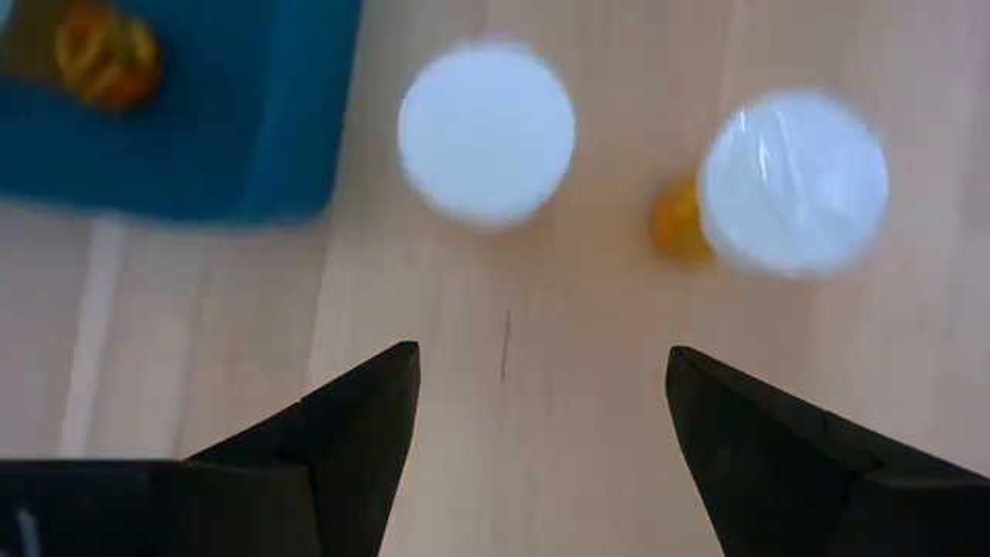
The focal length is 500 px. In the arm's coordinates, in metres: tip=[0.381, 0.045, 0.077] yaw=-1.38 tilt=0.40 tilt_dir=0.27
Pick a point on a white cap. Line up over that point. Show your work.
White cap: pixel (486, 113)
Spot straight below the gripper: (534, 344)
Offset right in the picture ≈ -0.014 m
Offset up in the picture ≈ 0.062 m
Picture right, in the arm's axes = (cos(yaw), sin(yaw)) = (cos(-1.38), sin(-1.38)) = (0.190, -0.982)
Picture up, in the arm's axes = (-sin(yaw), cos(yaw)) = (0.982, 0.190)
Move = offset right × picture right + offset up × picture up = -0.014 × (0.190, -0.982) + 0.062 × (0.982, 0.190) = (0.058, 0.026) m
New position = tip + move = (0.381, 0.045) + (0.058, 0.026) = (0.439, 0.071) m
Length of the move = √(0.058² + 0.026²) = 0.064 m
Lined up before moving (within 0.02 m)? 0.064 ≥ 0.02, so no
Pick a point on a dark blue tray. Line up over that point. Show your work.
Dark blue tray: pixel (218, 155)
Spot straight below the gripper: (534, 344)
Offset right in the picture ≈ -0.122 m
Offset up in the picture ≈ 0.075 m
Picture right, in the arm's axes = (cos(yaw), sin(yaw)) = (cos(-1.38), sin(-1.38)) = (0.190, -0.982)
Picture up, in the arm's axes = (-sin(yaw), cos(yaw)) = (0.982, 0.190)
Move = offset right × picture right + offset up × picture up = -0.122 × (0.190, -0.982) + 0.075 × (0.982, 0.190) = (0.050, 0.134) m
New position = tip + move = (0.381, 0.045) + (0.050, 0.134) = (0.431, 0.179) m
Length of the move = √(0.050² + 0.134²) = 0.143 m
Lined up before moving (within 0.02 m)? 0.143 ≥ 0.02, so no
